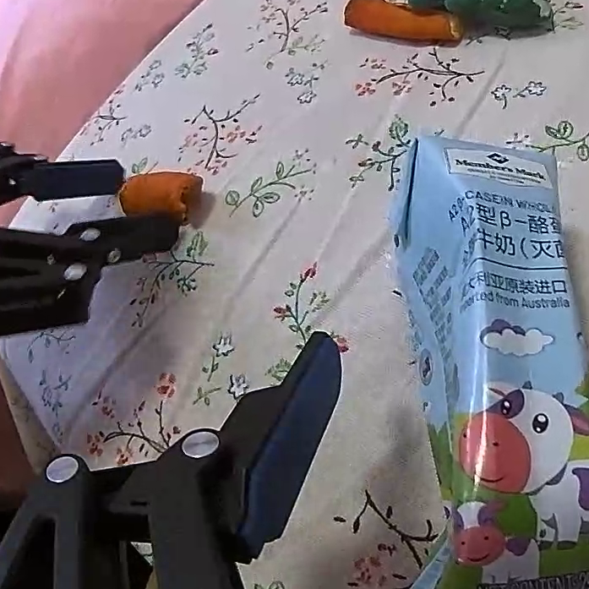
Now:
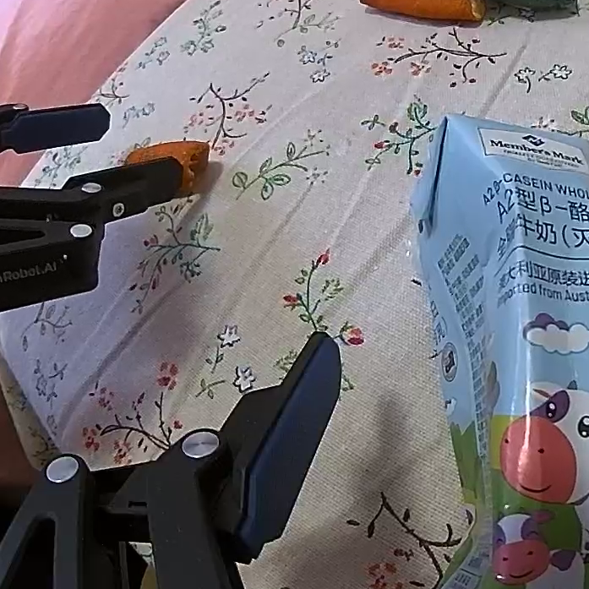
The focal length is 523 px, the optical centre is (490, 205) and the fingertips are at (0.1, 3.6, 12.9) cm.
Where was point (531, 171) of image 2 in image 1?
[492, 187]
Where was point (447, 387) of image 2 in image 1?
[424, 390]
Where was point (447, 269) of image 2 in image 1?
[421, 281]
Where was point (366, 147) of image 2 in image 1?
[350, 165]
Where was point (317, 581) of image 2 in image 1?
[306, 575]
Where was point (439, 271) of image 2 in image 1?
[414, 282]
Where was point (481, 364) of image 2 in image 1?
[450, 368]
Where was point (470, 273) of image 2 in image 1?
[440, 283]
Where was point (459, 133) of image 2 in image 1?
[428, 153]
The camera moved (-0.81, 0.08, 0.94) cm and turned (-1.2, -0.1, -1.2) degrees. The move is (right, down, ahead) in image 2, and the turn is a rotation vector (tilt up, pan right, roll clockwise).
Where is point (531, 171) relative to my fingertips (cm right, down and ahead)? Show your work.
Same point in image 1: (492, 187)
Lens distortion: small
Corrected for the turn = (492, 187) rotated by (1.2, 0.1, 1.2) degrees = (493, 176)
Parallax in x = 493 − 531 = -38 px
Pixels from centre = 493 − 490 = 3 px
Depth = (focal length × move right − pixels from centre × move ahead) ÷ parallax = (523 × (-0.81) − 3 × 0.94) ÷ (-38) = (-423.63 − 2.82) ÷ (-38) = -426.45 ÷ (-38) = 11.2 cm
Right of the camera = (x − centre x) × depth ÷ focal length = (531 − 490) × 11.2 ÷ 523 = 0.9 cm
Down from the camera = (y − centre y) × depth ÷ focal length = (171 − 205) × 11.2 ÷ 523 = -0.7 cm
Offset = (right, down, depth) − fingertips = (0.9, -0.7, 11.2) − (0.1, 3.6, 12.9) = (0.8, -4.3, -1.7) cm
Is that point where the fingertips would close? no
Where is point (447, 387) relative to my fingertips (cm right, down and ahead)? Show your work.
Same point in image 1: (424, 390)
Lens distortion: too large to triangulate
Depth by eye ≈ 13.6 cm
Right of the camera ≈ -1.2 cm
Down from the camera ≈ 5.0 cm
Offset = (right, down, depth) − fingertips = (-1.2, 5.0, 13.6) − (0.1, 3.6, 12.9) = (-1.3, 1.4, 0.7) cm
Is that point where the fingertips would close? maybe
